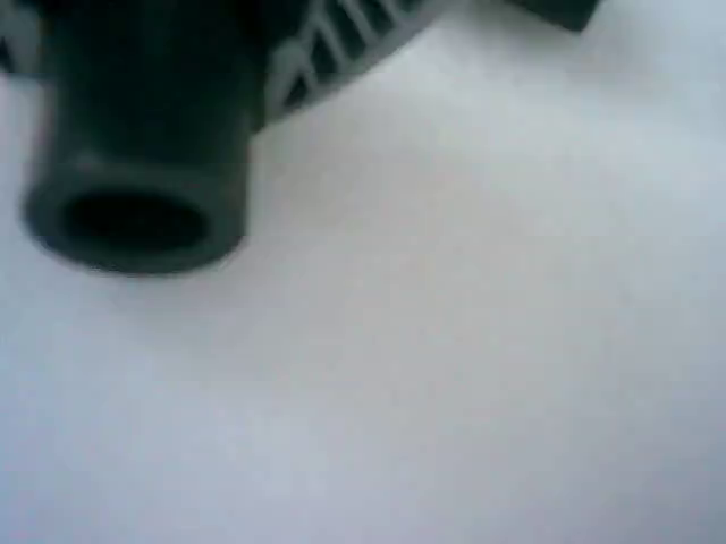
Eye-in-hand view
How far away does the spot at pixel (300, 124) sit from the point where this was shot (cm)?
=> 11.7 cm
